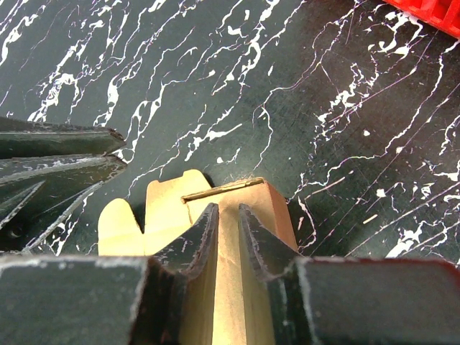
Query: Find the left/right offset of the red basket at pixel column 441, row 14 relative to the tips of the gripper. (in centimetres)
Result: Roughly 15.1cm right for the red basket at pixel column 441, row 14.
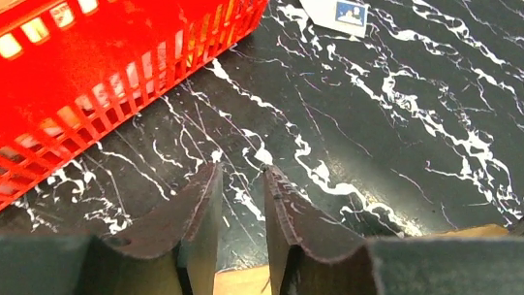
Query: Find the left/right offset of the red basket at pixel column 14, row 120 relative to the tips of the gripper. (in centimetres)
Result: Roughly 14.7cm left for the red basket at pixel column 14, row 120.
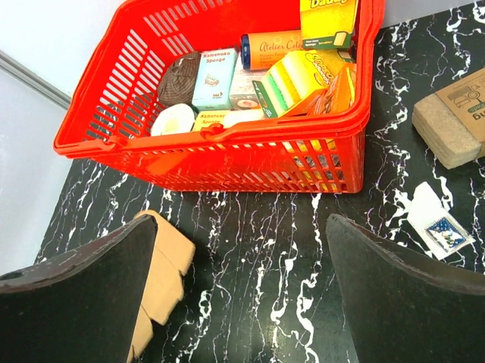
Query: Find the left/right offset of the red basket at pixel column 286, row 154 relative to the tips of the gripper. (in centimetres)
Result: Roughly 5.0cm right for the red basket at pixel column 286, row 154.
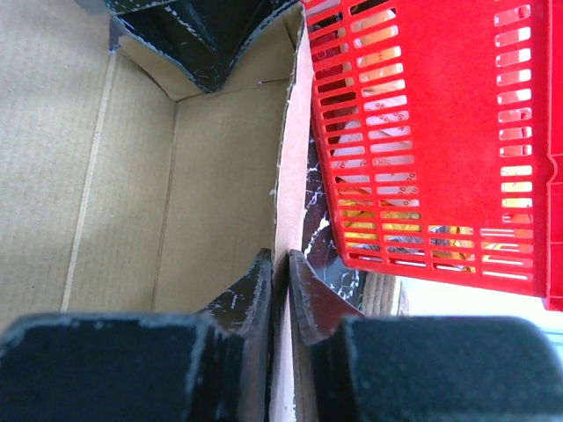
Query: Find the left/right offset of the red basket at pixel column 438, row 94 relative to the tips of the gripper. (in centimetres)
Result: Roughly 14.4cm right for the red basket at pixel column 438, row 94.
